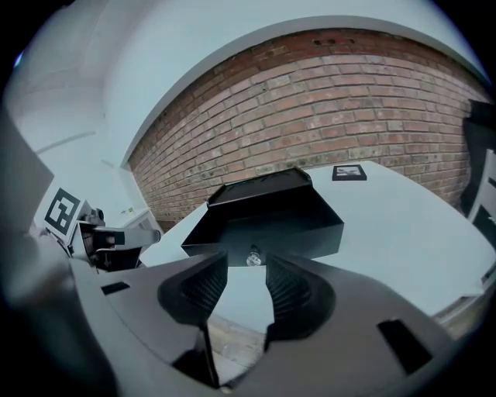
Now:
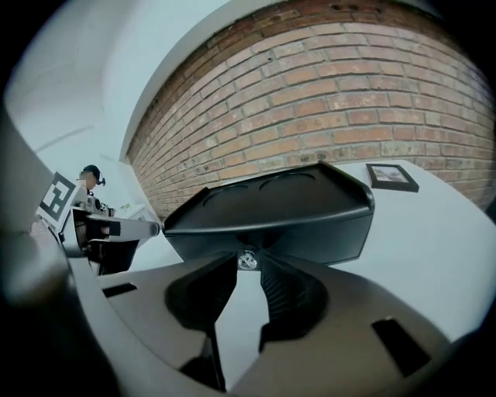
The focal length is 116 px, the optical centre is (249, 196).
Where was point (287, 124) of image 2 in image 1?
[276, 140]
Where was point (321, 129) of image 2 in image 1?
[301, 143]
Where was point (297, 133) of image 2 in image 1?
[283, 147]
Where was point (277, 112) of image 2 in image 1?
[269, 131]
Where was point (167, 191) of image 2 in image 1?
[171, 195]
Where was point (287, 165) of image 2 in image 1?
[276, 170]
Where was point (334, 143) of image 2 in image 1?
[311, 153]
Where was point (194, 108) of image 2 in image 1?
[202, 124]
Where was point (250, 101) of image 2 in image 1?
[249, 123]
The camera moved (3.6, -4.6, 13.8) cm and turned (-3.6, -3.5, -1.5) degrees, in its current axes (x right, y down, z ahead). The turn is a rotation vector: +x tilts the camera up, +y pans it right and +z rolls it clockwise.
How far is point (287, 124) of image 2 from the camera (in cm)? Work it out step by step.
In image 1: (276, 140)
Lens distortion: too large to triangulate
Depth: about 36.9 cm
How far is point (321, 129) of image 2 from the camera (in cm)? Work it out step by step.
In image 1: (301, 143)
Lens distortion: too large to triangulate
Depth: about 33.0 cm
